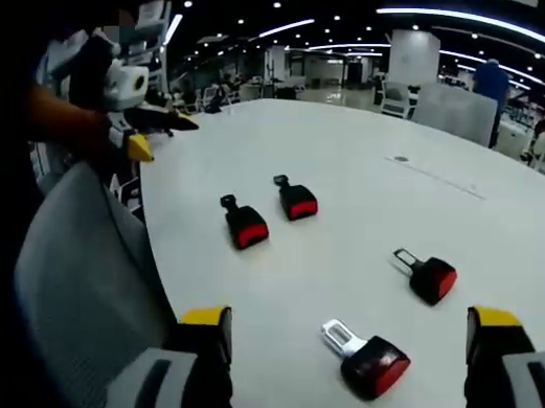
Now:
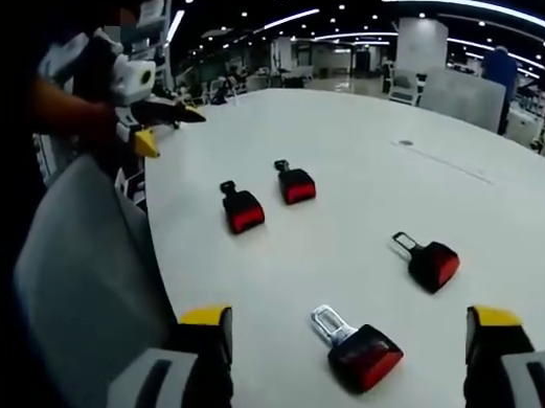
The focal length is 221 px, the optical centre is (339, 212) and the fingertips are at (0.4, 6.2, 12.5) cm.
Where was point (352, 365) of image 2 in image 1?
[365, 375]
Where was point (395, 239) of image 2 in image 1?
[397, 255]
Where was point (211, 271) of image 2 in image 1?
[217, 285]
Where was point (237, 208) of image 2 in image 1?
[241, 224]
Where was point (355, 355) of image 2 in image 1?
[367, 365]
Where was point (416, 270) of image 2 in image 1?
[417, 284]
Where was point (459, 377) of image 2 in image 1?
[460, 380]
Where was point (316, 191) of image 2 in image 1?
[318, 208]
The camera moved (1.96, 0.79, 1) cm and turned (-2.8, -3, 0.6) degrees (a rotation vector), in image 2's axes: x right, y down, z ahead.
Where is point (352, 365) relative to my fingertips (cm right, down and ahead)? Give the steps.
Same point in image 1: (365, 375)
Lens distortion: too large to triangulate
Estimated depth ≈ 13.7 cm
Right of the camera ≈ 1.0 cm
Down from the camera ≈ 11.6 cm
Offset = (right, down, depth) - fingertips = (1.0, 11.6, 13.7) - (0.4, 6.2, 12.5) = (0.6, 5.4, 1.2) cm
If I closed now, would that point be between the fingertips? no
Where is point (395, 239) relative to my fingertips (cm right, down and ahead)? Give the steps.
Same point in image 1: (397, 255)
Lens distortion: small
With the camera's turn undone = (397, 255) rotated by (2.8, 3, -0.6) degrees = (409, 244)
Shift in x = 409 - 395 = 14 px
Pixels from centre = 409 - 339 = 70 px
Depth = (focal length · move right - pixels from centre · move ahead) / shift = (221 · 1.96 - 70 · 1) / 14 = (433.16 - 70) / 14 = 363.16 / 14 = 25.9 cm
Right of the camera ≈ 6.8 cm
Down from the camera ≈ 3.3 cm
Offset = (right, down, depth) - fingertips = (6.8, 3.3, 25.9) - (0.4, 6.2, 12.5) = (6.4, -2.9, 13.4) cm
If I closed now, would that point be between the fingertips? no
